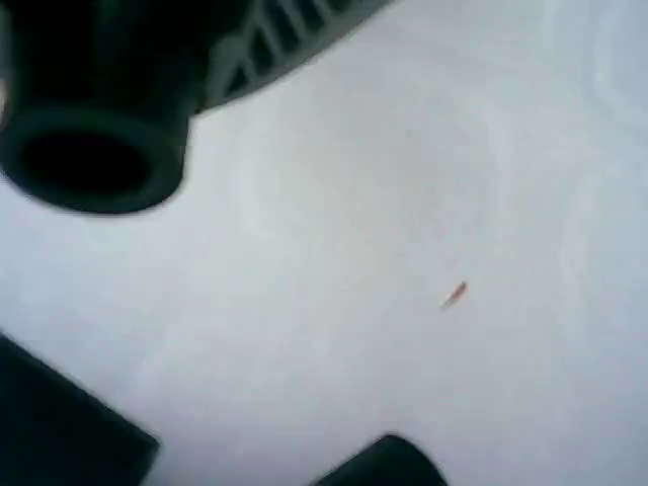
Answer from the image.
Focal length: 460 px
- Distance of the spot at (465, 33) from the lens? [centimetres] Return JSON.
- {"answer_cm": 15.9}
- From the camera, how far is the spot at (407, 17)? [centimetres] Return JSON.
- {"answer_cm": 15.6}
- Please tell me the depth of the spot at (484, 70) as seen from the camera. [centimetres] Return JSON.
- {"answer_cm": 16.4}
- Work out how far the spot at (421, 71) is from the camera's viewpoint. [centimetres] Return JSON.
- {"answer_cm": 16.4}
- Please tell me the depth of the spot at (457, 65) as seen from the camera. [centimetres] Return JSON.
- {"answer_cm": 16.3}
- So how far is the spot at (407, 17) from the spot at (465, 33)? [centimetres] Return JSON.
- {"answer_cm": 2.1}
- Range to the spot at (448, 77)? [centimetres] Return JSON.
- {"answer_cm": 16.5}
